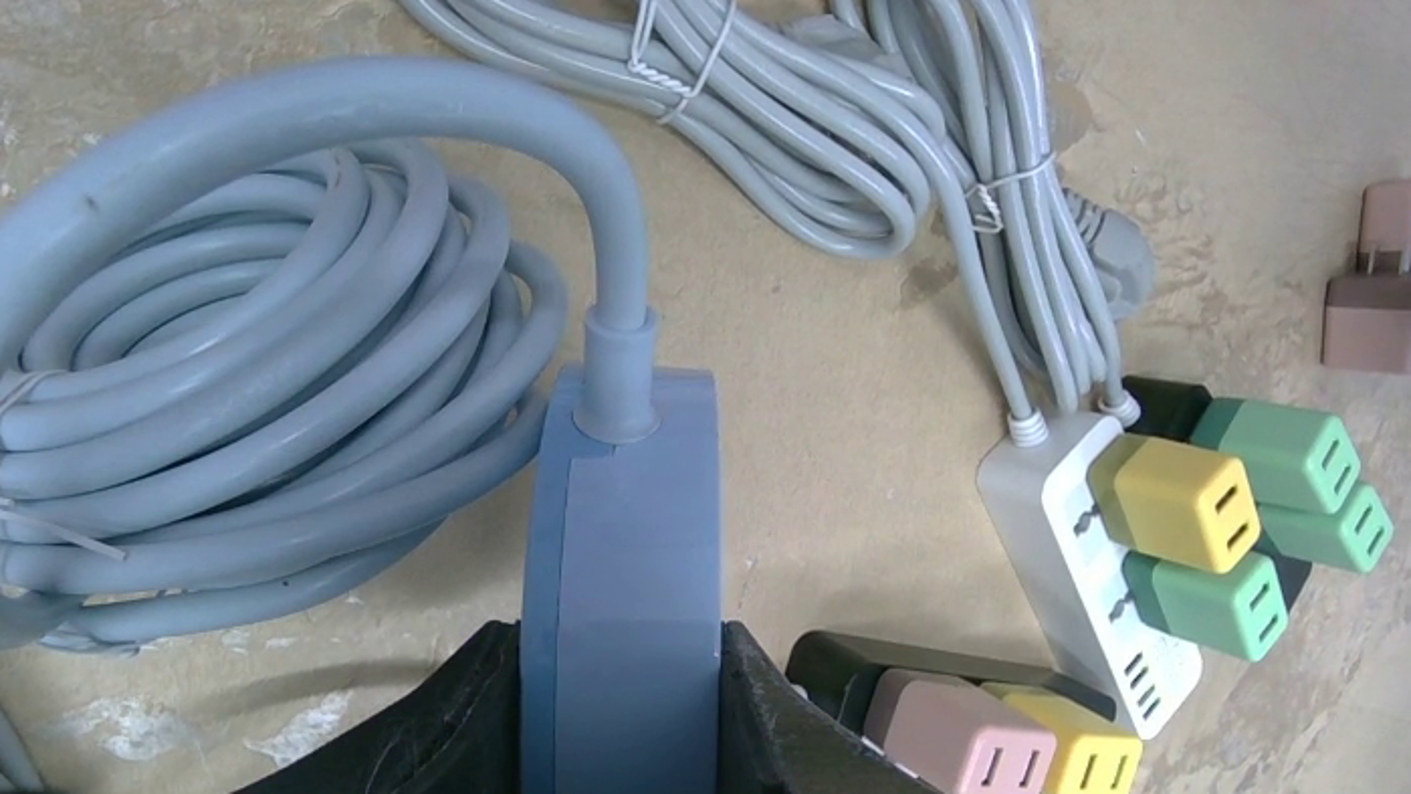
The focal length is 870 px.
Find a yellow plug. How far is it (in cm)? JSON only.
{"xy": [1173, 495], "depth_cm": 29.4}
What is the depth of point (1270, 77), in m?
0.378
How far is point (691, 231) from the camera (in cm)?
25.9
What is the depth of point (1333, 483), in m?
0.323
